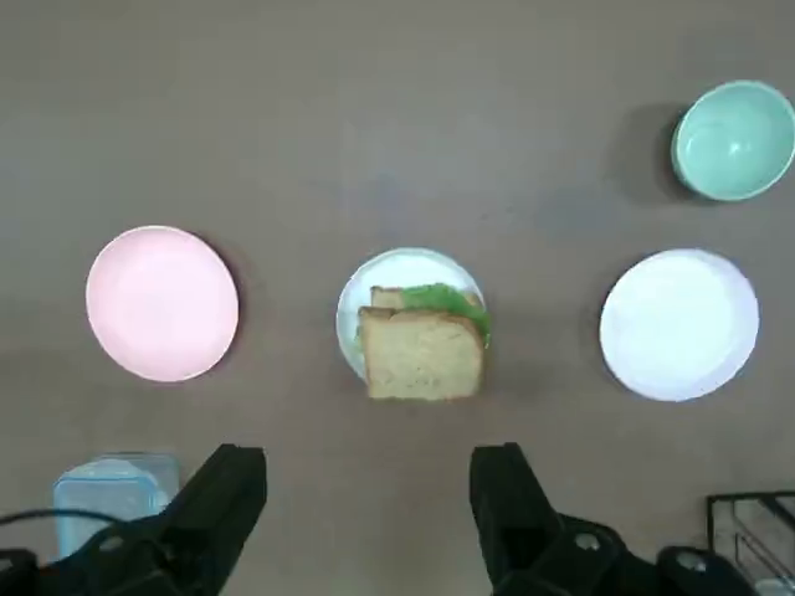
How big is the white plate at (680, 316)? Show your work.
Real size ≈ 18.6 cm
Edges: (600, 325), (758, 325)
Size in pixels = 758 - 600 = 158 px
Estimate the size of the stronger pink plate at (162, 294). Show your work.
Real size ≈ 19.9 cm
Edges: (105, 247), (218, 360)
Size in pixels = sqrt((218 - 105)^2 + (360 - 247)^2) = 160 px
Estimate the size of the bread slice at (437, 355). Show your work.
Real size ≈ 13.8 cm
Edges: (363, 352), (484, 357)
Size in pixels = sqrt((484 - 363)^2 + (357 - 352)^2) = 121 px
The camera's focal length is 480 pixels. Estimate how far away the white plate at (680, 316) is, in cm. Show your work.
Distance = focal length * real size / size in pixels = 480 * 18.6 / 158 = 56.5 cm
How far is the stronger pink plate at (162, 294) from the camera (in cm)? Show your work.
Distance = focal length * real size / size in pixels = 480 * 19.9 / 160 = 59.7 cm
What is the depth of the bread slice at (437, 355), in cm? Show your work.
Distance = focal length * real size / size in pixels = 480 * 13.8 / 121 = 54.7 cm
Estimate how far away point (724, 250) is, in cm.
57.4
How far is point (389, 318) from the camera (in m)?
0.54
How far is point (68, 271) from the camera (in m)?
0.63
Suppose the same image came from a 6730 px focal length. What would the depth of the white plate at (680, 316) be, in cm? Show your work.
Distance = focal length * real size / size in pixels = 6730 * 18.6 / 158 = 792.3 cm
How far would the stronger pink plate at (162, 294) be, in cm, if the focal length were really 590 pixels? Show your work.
Distance = focal length * real size / size in pixels = 590 * 19.9 / 160 = 73.4 cm
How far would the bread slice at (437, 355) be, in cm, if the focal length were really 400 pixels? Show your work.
Distance = focal length * real size / size in pixels = 400 * 13.8 / 121 = 45.6 cm
